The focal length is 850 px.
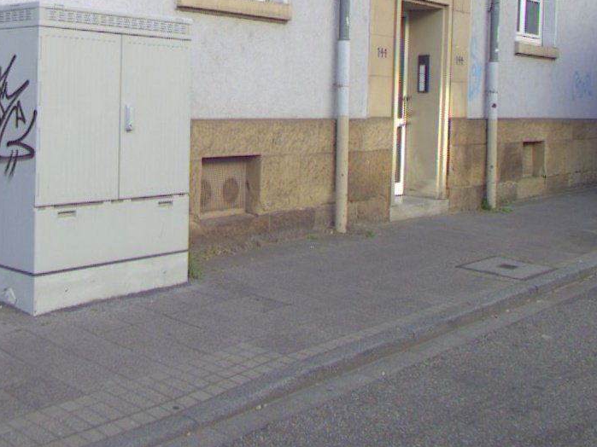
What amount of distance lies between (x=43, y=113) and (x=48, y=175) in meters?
0.36

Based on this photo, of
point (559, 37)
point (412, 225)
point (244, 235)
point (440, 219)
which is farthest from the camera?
point (559, 37)

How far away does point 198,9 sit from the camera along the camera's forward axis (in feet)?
22.1

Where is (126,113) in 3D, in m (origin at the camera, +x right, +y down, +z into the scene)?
(-1.10, -0.68, 5.46)

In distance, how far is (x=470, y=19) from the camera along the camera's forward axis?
1078 centimetres

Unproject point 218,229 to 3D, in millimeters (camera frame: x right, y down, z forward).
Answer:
(-672, 61, 7208)

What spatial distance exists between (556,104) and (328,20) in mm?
6102

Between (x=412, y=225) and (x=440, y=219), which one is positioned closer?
(x=412, y=225)

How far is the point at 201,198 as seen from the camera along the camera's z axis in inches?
286

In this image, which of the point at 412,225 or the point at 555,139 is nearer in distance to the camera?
the point at 412,225

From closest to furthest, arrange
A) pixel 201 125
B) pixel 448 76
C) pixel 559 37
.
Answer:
pixel 201 125 → pixel 448 76 → pixel 559 37

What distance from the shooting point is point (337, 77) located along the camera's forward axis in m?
8.49

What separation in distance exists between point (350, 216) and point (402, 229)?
21.4 inches

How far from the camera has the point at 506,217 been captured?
33.9 ft

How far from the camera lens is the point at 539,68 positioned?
12.8 m

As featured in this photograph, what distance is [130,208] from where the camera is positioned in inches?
219

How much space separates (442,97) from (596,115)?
518cm

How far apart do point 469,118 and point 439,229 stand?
93.3 inches

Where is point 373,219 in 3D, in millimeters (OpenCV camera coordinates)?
(747, -56, 9298)

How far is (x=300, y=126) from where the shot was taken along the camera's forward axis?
802 centimetres

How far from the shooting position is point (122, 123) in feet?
17.8

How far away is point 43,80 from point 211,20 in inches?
92.0

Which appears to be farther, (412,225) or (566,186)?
(566,186)
